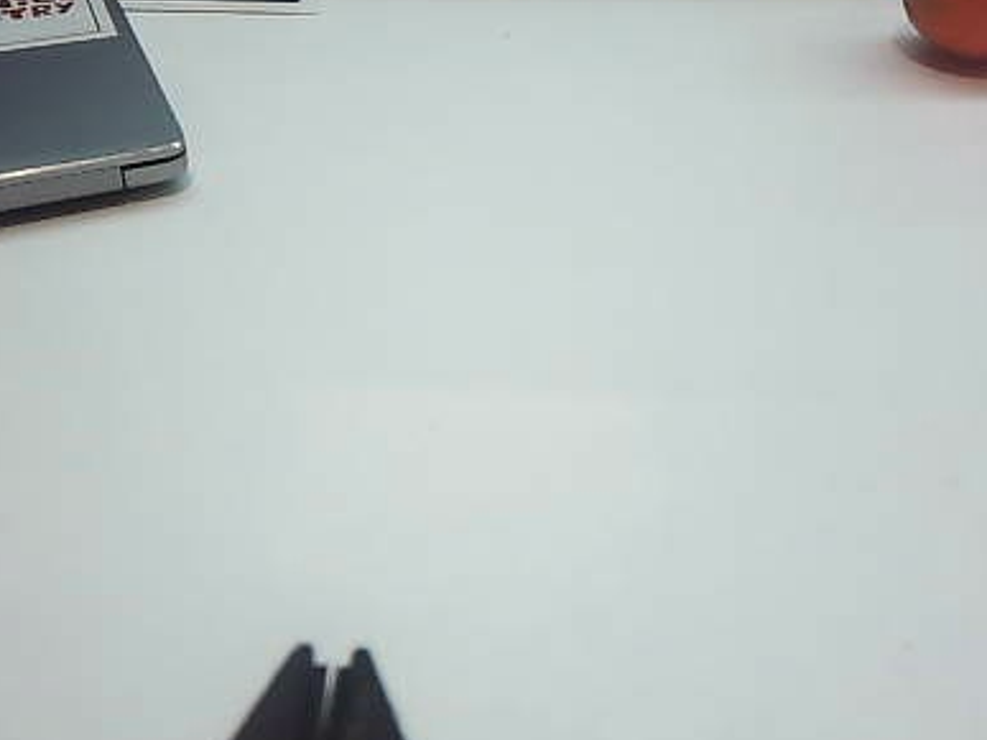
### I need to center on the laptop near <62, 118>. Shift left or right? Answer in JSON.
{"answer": "left"}

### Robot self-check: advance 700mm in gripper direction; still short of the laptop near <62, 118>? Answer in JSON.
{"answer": false}

